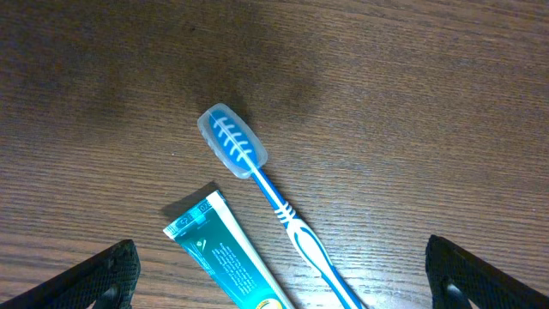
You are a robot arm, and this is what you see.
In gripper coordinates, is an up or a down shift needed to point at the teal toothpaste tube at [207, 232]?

down

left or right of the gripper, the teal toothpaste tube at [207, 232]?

left

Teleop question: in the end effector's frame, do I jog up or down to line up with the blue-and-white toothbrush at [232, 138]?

up

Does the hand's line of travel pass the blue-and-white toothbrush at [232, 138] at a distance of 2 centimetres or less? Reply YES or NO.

NO.

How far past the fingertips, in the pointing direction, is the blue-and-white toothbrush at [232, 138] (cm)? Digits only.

4.7

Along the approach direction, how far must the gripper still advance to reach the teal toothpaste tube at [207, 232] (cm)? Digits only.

4.3

